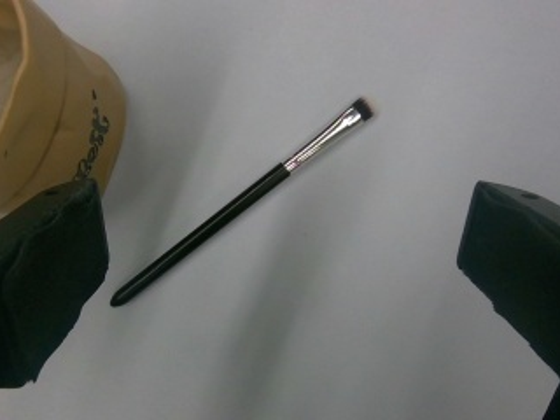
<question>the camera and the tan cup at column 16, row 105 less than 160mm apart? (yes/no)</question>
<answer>yes</answer>
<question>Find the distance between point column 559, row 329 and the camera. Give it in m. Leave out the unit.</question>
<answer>0.070</answer>
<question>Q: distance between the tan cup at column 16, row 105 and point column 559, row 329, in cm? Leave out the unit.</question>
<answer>13.7</answer>
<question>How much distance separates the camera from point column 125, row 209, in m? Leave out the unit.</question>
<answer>0.176</answer>
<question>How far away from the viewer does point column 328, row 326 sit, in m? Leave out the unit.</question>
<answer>0.177</answer>
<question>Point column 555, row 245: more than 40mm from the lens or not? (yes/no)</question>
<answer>yes</answer>
